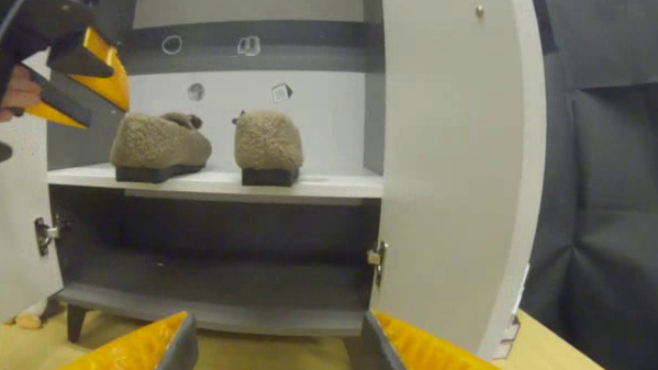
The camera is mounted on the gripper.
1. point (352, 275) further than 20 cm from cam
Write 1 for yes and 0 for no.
1
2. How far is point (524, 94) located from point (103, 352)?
approx 21 cm
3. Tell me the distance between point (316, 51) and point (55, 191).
Somewhere around 53 cm.
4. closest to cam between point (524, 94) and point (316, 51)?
Should be point (524, 94).
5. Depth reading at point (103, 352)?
9 cm from the camera.
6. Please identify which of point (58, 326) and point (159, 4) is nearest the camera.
That would be point (58, 326).
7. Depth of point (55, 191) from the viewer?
Depth: 39 cm.
